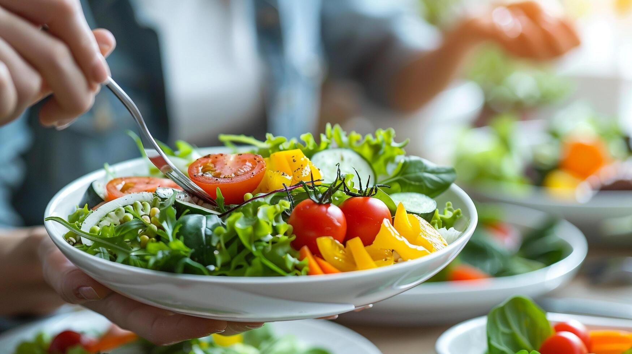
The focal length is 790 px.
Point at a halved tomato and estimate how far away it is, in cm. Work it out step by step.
Location: (228, 174)
Endpoints: (189, 175), (264, 173)
Apparent size = √((264 − 189)² + (175 − 173)²) = 75 px
Actual size ≈ 4.5 cm
Depth = focal length × actual size ÷ apparent size = 790 × 4.5 ÷ 75 = 47.4 cm
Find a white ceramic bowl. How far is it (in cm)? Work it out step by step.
Location: (253, 288)
Endpoints: (63, 253), (448, 262)
Apparent size = √((448 − 63)² + (262 − 253)²) = 385 px
Actual size ≈ 19.0 cm
Depth = focal length × actual size ÷ apparent size = 790 × 19.0 ÷ 385 = 39.0 cm
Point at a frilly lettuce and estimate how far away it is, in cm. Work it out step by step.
Location: (333, 138)
Endpoints: (219, 138), (405, 152)
Apparent size = √((405 − 219)² + (152 − 138)²) = 187 px
Actual size ≈ 12.8 cm
Depth = focal length × actual size ÷ apparent size = 790 × 12.8 ÷ 187 = 54.1 cm
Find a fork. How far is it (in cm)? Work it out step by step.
Location: (156, 149)
Endpoints: (105, 80), (211, 204)
Apparent size = √((211 − 105)² + (204 − 80)²) = 163 px
Actual size ≈ 9.8 cm
Depth = focal length × actual size ÷ apparent size = 790 × 9.8 ÷ 163 = 47.5 cm
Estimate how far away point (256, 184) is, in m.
0.46
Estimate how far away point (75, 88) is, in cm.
46.6
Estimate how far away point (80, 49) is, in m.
0.46
